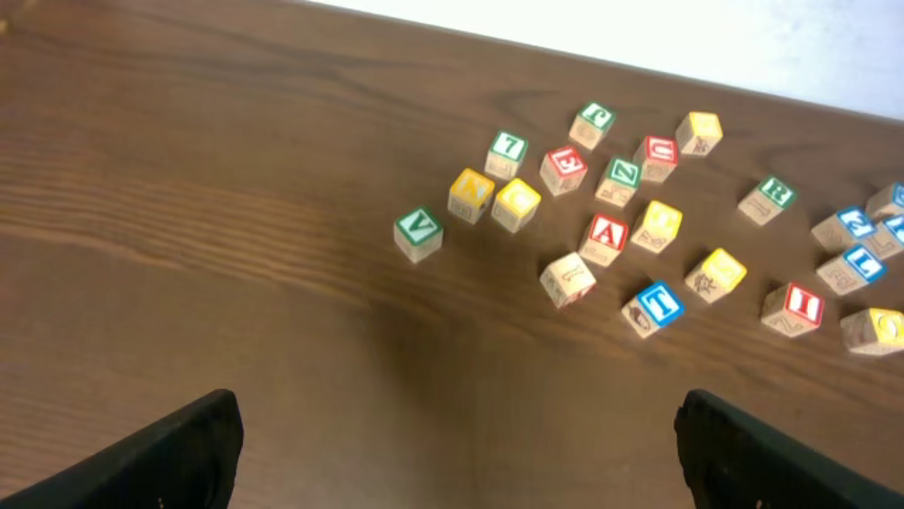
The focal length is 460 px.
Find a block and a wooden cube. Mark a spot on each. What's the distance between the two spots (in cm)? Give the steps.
Block: pixel (567, 277), depth ≈ 36.4 cm
Wooden cube: pixel (516, 204), depth ≈ 39.1 cm
Offset in the image plane ≈ 7.1 cm
Depth offset = 39.1 - 36.4 = 2.7 cm
Total distance = √(offset in the image plane² + depth offset²) = √(7.1² + 2.7²) = 7.6 cm
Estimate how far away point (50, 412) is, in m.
0.32
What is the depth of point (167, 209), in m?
0.39
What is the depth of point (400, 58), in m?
0.50
